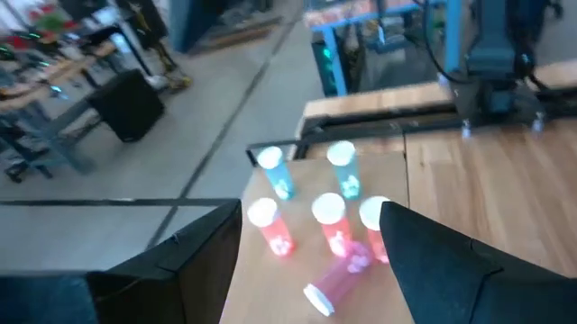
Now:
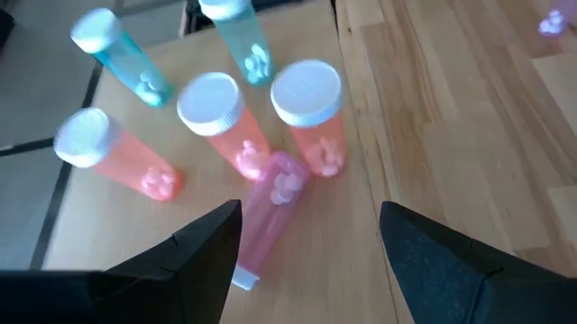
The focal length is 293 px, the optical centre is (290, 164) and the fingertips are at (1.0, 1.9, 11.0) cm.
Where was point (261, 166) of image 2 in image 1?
[345, 248]
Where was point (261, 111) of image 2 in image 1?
[350, 215]
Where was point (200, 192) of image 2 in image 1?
[304, 256]
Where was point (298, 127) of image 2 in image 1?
[372, 230]
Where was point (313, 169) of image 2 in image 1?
[376, 256]
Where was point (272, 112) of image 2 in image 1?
[357, 218]
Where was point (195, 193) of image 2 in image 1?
[300, 256]
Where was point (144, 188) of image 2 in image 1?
[273, 246]
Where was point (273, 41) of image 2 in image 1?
[363, 172]
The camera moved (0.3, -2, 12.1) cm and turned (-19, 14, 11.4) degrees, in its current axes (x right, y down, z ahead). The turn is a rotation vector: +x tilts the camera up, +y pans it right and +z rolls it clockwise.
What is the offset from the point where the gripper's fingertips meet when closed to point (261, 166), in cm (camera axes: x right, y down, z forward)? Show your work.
Match in image 1: (345, 248)
Lens distortion: small, but there's too little parallax to triangulate reliably
Depth: about 15.9 cm
Right of the camera = (x - centre x) * depth / focal length = (261 - 290) * 15.9 / 293 = -1.6 cm
Down from the camera = (y - centre y) * depth / focal length = (166 - 164) * 15.9 / 293 = 0.1 cm
From the fingertips = (right, down, depth) - fingertips = (-1.6, 0.1, 15.9) - (1.0, 1.9, 11.0) = (-2.6, -1.8, 4.9) cm
If I closed now, would that point be between the fingertips? no
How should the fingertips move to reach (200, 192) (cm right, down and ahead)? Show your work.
Match in image 1: (304, 256)
Lens distortion: small
Corrected for the turn = (304, 256) rotated by (19, -14, -11.4) degrees = (240, 159)
Disparity in x = 240 - 200 = 40 px
Pixels from centre = 240 - 290 = -50 px
Depth = (focal length * move right - pixels from centre * move ahead) / disparity = (293 * 0.3 - (-50) * 12.1) / 40 = (87.9 - (-605)) / 40 = 692.9 / 40 = 17.3 cm
Right of the camera = (x - centre x) * depth / focal length = (200 - 290) * 17.3 / 293 = -5.3 cm
Down from the camera = (y - centre y) * depth / focal length = (192 - 164) * 17.3 / 293 = 1.7 cm
From the fingertips = (right, down, depth) - fingertips = (-5.3, 1.7, 17.3) - (1.0, 1.9, 11.0) = (-6.3, -0.2, 6.3) cm
If I closed now, would that point be between the fingertips? no
